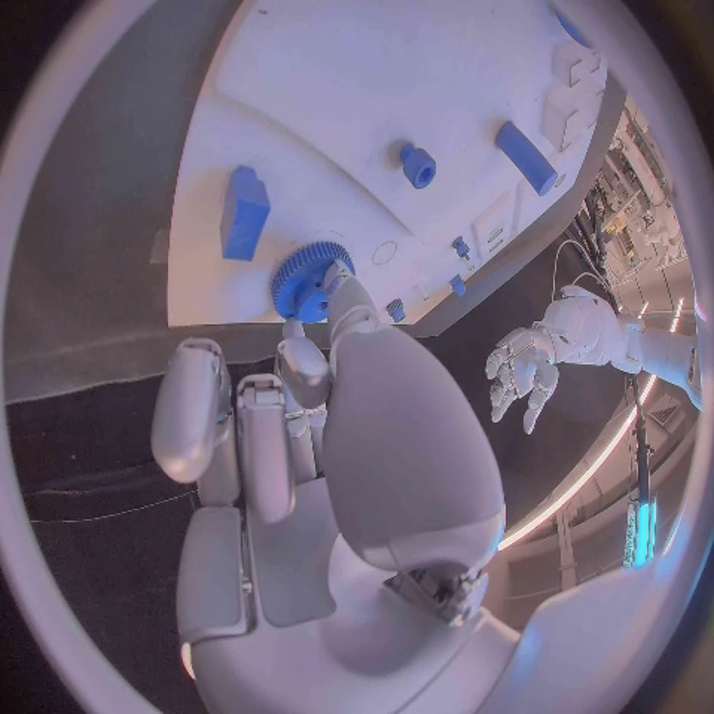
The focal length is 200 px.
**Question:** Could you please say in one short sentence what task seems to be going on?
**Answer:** The robot hand seems to be picking up or placing a part on a white board.

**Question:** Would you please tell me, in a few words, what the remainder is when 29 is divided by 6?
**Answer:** The remainder is 5.

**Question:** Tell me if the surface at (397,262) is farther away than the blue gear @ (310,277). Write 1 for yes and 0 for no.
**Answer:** 1

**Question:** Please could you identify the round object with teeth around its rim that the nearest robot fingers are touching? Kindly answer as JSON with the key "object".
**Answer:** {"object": "gear"}

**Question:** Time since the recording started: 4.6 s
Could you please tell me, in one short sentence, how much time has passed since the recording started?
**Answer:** 4.6 seconds have passed since the recording started.

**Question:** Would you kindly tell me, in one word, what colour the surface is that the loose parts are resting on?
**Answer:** White

